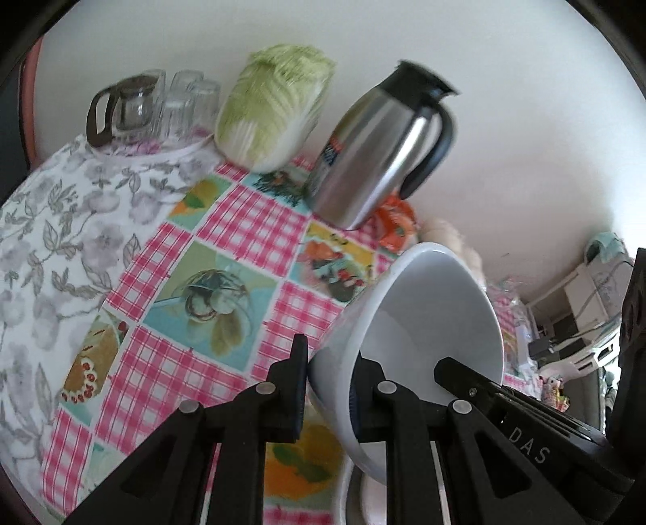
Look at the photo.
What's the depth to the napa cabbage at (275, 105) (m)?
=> 0.252 m
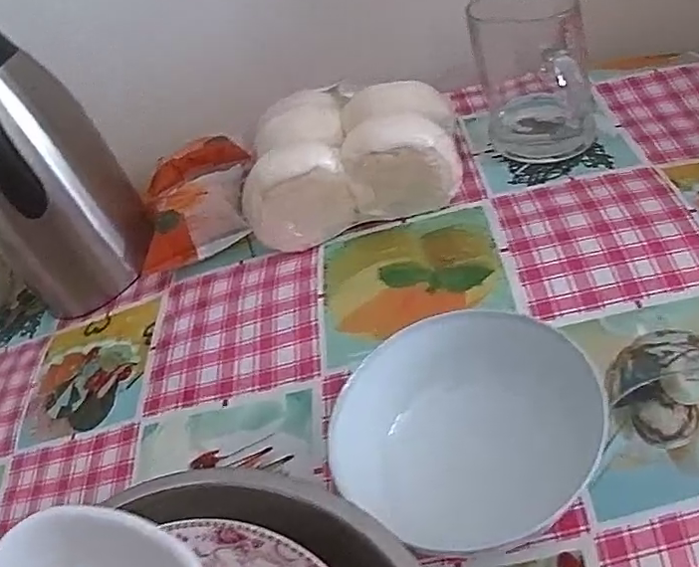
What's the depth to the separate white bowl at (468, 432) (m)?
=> 0.261 m
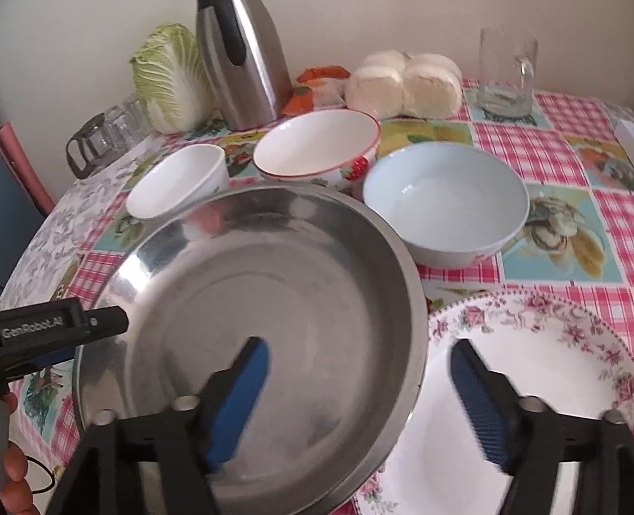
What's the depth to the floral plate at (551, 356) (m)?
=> 0.142 m
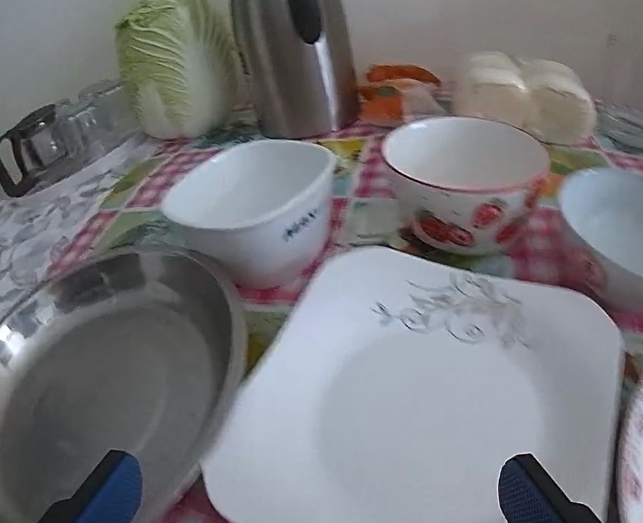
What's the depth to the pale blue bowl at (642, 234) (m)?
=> 0.227 m
